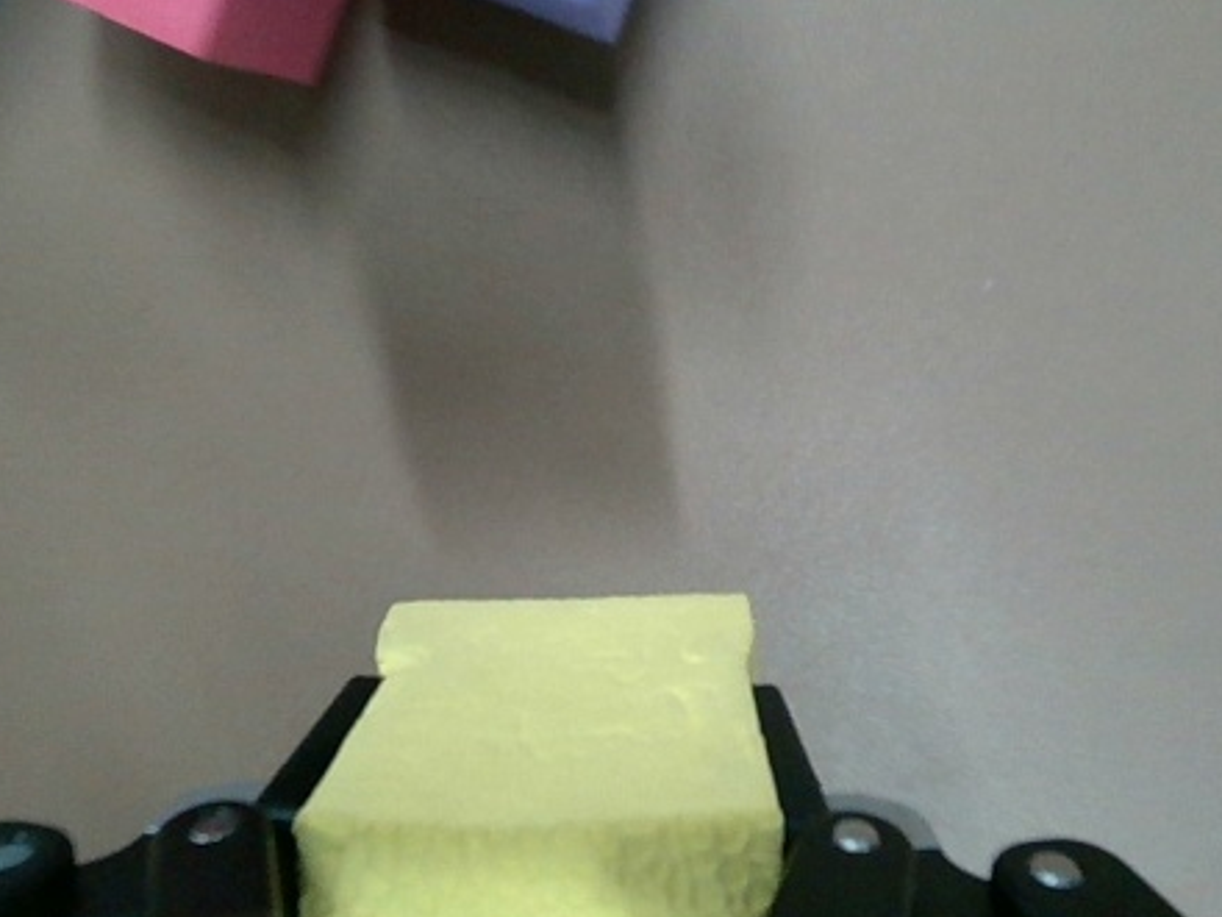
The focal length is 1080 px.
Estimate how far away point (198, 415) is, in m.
0.273
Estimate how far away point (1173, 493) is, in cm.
26.2
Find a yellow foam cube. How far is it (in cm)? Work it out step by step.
Position in the image: (540, 837)
Edges: (304, 807), (776, 807)
Span in pixels = 776 - 304 = 472 px
Physical span: about 5.5 cm
Distance from the camera = focal length * physical span / span in pixels = 1080 * 5.5 / 472 = 12.6 cm
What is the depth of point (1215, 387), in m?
0.258
